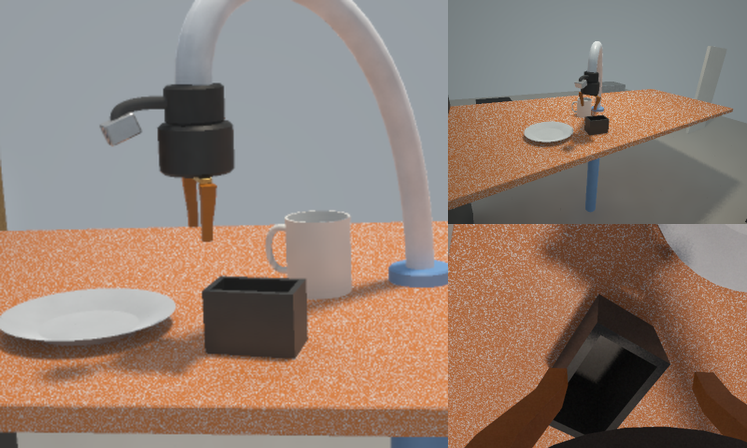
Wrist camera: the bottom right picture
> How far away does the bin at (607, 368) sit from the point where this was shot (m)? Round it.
0.28 metres
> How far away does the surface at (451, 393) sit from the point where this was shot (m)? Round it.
0.31 metres
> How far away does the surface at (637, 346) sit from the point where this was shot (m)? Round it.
0.19 metres
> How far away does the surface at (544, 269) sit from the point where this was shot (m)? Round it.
0.24 metres
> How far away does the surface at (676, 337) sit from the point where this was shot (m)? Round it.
0.27 metres
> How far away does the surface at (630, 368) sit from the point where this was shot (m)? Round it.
0.24 metres
